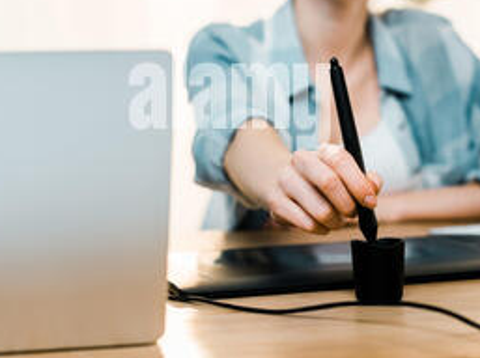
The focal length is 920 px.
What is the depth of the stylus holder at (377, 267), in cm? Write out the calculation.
Edge pixels: (379, 238), (379, 304)
Physical span ≈ 5.0 cm
Apparent span = 304 − 238 = 66 px
Distance from the camera = focal length × physical span ÷ apparent span = 920 × 5.0 ÷ 66 = 69.7 cm
